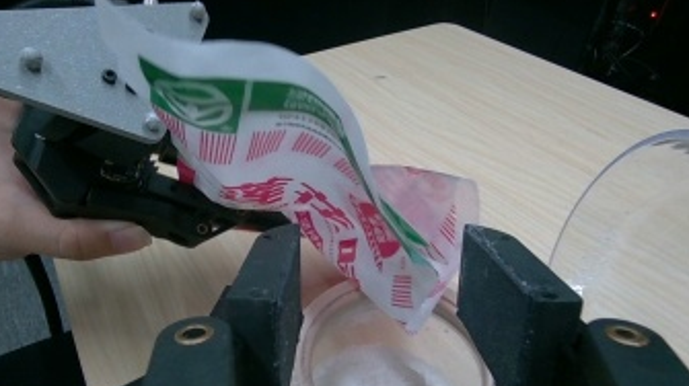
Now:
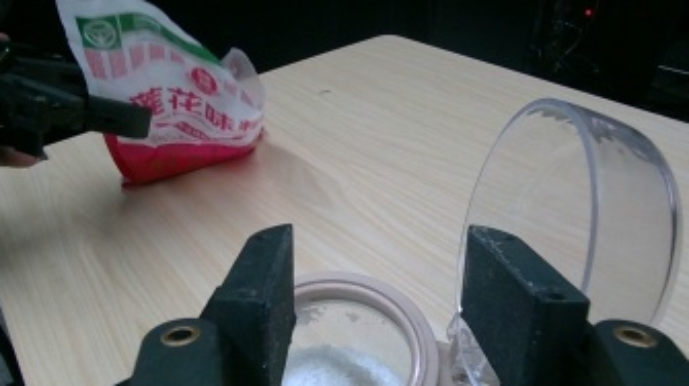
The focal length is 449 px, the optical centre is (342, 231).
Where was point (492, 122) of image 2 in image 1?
[550, 126]
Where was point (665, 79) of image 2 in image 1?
out of view
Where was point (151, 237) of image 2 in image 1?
hidden
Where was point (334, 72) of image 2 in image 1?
[389, 58]
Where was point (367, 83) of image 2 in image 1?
[422, 72]
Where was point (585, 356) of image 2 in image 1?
on the gripper
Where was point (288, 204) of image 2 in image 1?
hidden
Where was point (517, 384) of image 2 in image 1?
on the gripper
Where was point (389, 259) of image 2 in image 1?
hidden
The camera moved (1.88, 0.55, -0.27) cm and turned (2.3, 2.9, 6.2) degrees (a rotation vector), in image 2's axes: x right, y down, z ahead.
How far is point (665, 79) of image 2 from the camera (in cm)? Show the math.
Same point in image 1: out of view, so can't triangulate
Depth by eye ≈ 182.5 cm
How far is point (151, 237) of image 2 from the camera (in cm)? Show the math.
Same point in image 1: hidden, so can't triangulate
Depth by eye ≈ 35.5 cm
